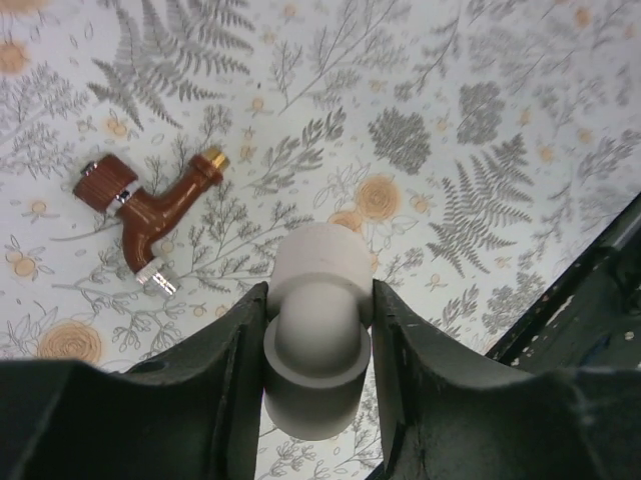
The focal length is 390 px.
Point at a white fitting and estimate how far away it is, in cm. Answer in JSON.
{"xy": [318, 297], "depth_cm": 12.1}
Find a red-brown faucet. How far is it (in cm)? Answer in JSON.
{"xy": [107, 187], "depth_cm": 25.7}
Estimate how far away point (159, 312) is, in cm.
29.1
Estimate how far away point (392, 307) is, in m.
0.12
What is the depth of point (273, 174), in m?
0.32
